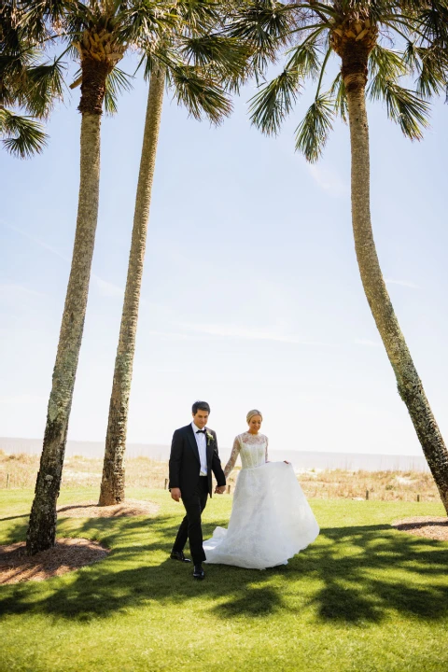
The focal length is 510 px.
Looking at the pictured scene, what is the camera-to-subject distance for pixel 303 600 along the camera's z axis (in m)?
5.34

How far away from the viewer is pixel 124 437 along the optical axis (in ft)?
37.6

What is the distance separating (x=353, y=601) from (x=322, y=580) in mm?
744

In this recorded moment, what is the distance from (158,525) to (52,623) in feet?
14.9

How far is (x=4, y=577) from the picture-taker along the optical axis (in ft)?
21.8

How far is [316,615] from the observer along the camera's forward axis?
4.95 meters

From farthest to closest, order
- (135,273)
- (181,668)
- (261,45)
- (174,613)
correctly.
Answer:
(135,273), (261,45), (174,613), (181,668)

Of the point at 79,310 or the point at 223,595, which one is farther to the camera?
the point at 79,310

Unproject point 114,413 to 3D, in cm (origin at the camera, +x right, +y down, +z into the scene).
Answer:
(-247, 176, 1145)

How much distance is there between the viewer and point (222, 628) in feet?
15.3

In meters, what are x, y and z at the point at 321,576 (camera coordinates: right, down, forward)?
(1.19, 2.92, 6.18)

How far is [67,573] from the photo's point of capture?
659cm

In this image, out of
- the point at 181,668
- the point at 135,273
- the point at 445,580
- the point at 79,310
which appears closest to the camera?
the point at 181,668

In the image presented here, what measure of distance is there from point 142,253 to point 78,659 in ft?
31.1

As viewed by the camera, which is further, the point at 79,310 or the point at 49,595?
the point at 79,310

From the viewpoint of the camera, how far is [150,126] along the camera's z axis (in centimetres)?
1297

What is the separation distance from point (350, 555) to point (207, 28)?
9667mm

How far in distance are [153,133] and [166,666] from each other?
39.2ft

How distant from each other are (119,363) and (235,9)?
7725 mm

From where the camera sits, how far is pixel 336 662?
4020mm

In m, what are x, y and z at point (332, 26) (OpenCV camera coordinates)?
(2.27, -6.46, 10.60)

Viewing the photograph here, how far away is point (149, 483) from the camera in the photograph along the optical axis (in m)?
18.7

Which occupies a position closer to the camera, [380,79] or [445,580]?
[445,580]
